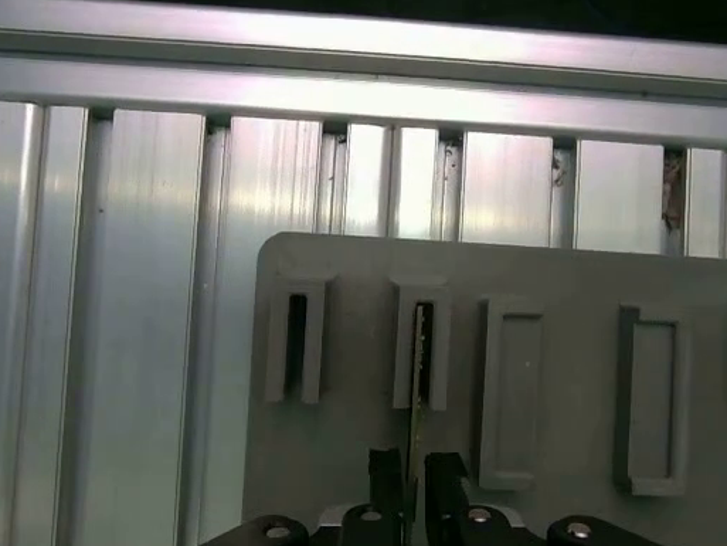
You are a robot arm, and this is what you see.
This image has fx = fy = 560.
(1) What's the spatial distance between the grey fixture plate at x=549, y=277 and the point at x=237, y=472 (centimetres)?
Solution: 12.2
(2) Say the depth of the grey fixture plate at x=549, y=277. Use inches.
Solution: 7.2
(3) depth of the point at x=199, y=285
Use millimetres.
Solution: 192
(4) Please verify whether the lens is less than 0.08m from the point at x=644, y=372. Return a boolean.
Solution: False
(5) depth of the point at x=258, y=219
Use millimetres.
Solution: 191
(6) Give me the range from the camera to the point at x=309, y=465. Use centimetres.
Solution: 18.3
